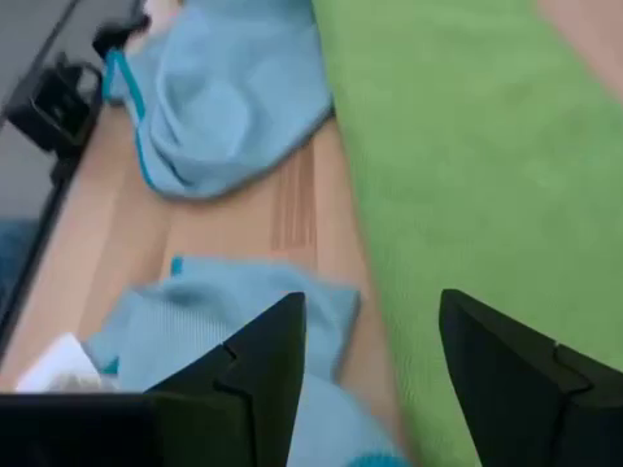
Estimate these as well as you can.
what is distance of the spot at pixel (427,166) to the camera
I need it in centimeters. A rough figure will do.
23 cm.
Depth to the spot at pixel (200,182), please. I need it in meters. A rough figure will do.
0.27 m.
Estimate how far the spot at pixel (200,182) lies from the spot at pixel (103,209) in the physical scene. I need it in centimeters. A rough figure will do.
8 cm.
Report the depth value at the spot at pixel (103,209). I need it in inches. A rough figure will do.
12 in.
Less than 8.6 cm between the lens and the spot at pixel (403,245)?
No.
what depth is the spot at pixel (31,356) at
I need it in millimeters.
243 mm.
